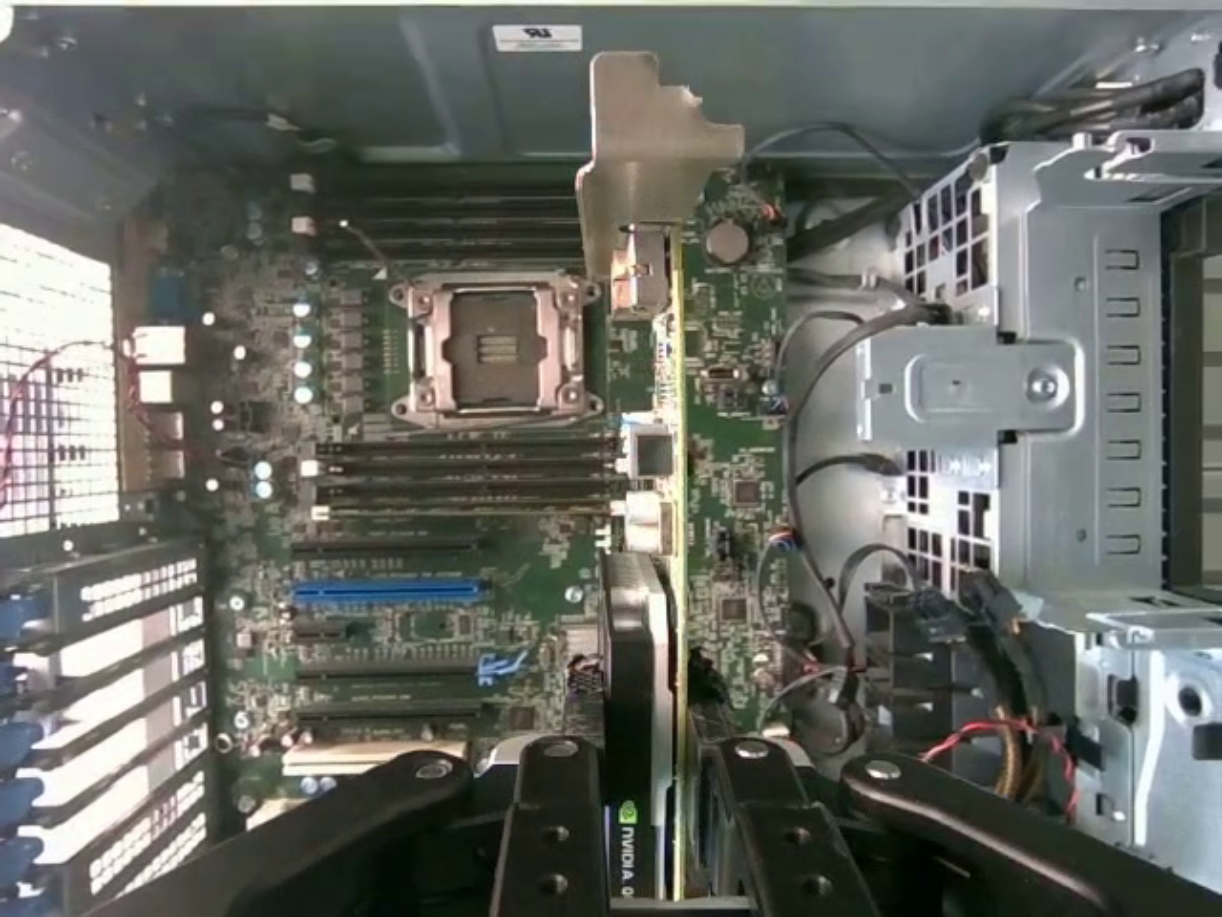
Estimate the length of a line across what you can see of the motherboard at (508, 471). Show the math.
Physical size ≈ 28.4 cm
Edges: (201, 502), (779, 444)
Size in the image = √((779 - 201)² + (502 - 444)²) = 581 px
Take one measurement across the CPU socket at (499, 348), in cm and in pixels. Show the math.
Physical size ≈ 8.4 cm
Edges: (410, 350), (584, 348)
Size in the image = √((584 - 410)² + (350 - 348)²) = 174 px
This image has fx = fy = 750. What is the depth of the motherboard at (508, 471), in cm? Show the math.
Distance from the camera = focal length · physical size / size in the image = 750 · 28.4 / 581 = 36.7 cm
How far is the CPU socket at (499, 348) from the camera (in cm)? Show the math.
Distance from the camera = focal length · physical size / size in the image = 750 · 8.4 / 174 = 36.2 cm
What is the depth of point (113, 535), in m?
0.320
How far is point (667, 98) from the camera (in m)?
0.123
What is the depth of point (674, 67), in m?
0.279
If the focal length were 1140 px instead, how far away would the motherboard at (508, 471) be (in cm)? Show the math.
Distance from the camera = focal length · physical size / size in the image = 1140 · 28.4 / 581 = 55.7 cm
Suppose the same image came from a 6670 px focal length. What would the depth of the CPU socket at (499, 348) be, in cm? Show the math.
Distance from the camera = focal length · physical size / size in the image = 6670 · 8.4 / 174 = 322.0 cm
